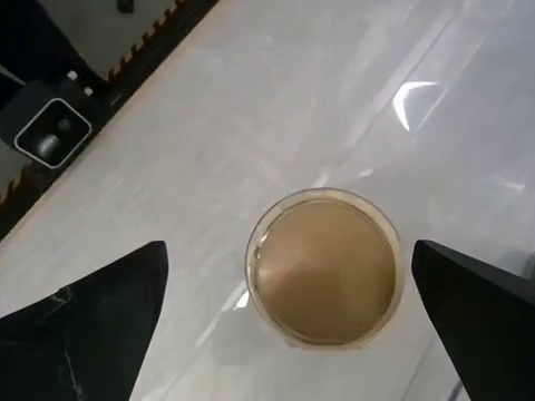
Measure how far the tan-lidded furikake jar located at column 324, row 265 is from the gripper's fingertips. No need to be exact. approximately 1 in
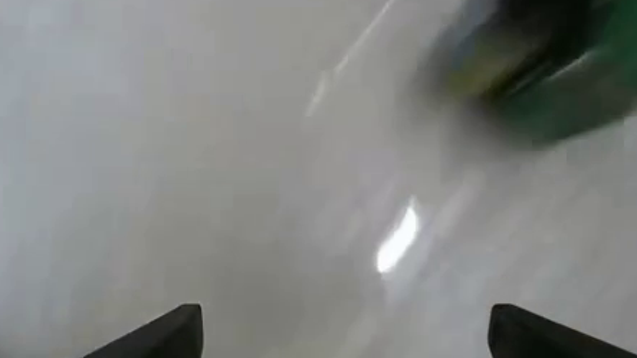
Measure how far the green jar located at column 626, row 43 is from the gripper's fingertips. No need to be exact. approximately 6 in
